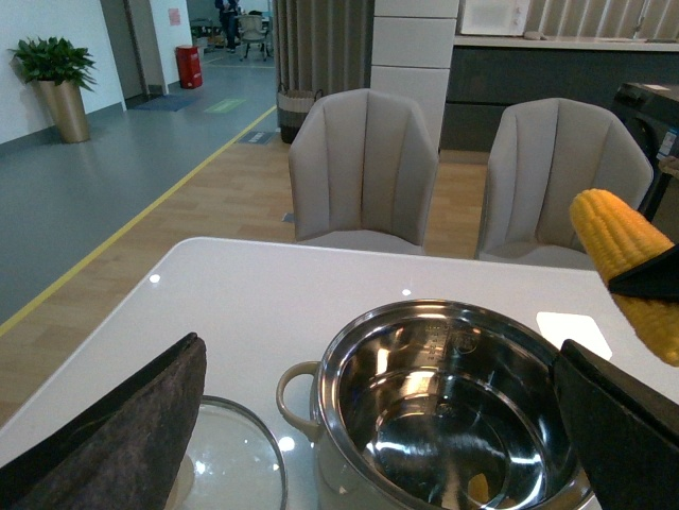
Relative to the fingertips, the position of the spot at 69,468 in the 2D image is lower.
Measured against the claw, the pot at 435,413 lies right.
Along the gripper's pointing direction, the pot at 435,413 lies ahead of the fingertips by 0.23 m.
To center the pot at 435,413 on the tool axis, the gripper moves 0.09 m to the right and 0.29 m down.
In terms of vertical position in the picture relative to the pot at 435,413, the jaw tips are further up.
